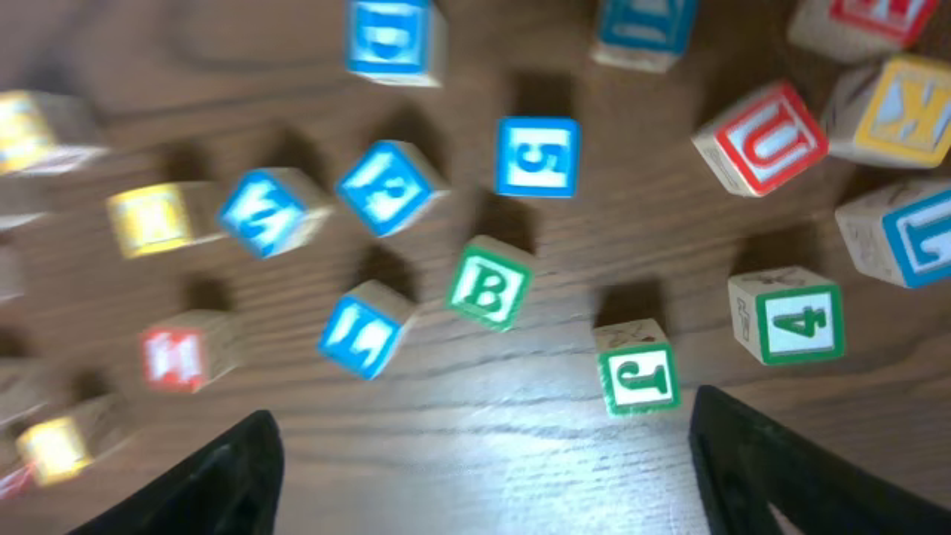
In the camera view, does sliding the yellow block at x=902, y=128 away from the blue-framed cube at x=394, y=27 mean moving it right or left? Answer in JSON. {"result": "right"}
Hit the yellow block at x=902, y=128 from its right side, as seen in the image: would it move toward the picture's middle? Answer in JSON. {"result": "yes"}
